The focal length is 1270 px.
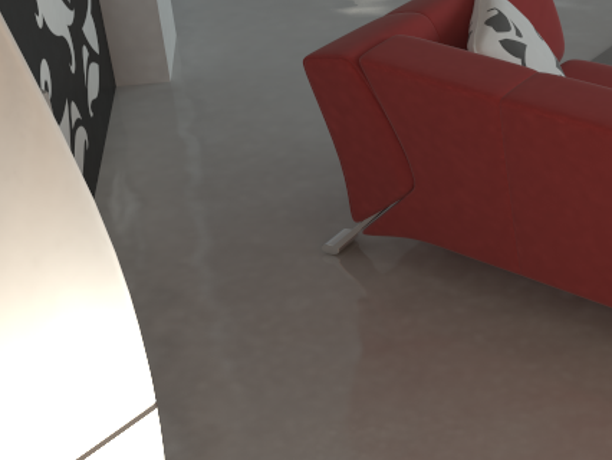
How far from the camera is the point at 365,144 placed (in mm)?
3372

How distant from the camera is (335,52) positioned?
324cm

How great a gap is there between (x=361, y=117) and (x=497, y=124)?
434mm

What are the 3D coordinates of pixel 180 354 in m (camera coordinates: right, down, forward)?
(-0.34, 0.33, 3.44)

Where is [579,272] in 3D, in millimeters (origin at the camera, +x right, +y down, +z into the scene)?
(689, 106, 3168)

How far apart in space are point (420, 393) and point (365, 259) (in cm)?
62

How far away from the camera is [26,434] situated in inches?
60.0

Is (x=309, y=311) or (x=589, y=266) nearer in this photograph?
(x=589, y=266)

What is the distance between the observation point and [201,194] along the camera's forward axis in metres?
4.11

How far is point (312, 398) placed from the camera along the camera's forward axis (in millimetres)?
3242

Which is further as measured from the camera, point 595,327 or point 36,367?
point 595,327

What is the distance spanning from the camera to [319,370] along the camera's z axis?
333 centimetres

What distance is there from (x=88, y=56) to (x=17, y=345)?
2928 mm

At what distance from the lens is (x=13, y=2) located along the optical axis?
332 cm

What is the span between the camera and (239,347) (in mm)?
3448

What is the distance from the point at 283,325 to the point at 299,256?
33cm

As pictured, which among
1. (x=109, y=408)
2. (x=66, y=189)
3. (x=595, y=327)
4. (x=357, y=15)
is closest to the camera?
(x=66, y=189)

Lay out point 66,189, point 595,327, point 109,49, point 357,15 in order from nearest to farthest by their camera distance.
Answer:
point 66,189
point 595,327
point 109,49
point 357,15

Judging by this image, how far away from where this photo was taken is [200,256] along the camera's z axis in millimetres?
3822

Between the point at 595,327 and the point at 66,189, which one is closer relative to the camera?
the point at 66,189

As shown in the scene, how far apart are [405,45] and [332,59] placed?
0.19m

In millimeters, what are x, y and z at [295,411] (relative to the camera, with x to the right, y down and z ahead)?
(-27, 459, 3209)

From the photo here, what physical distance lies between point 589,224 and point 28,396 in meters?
1.83
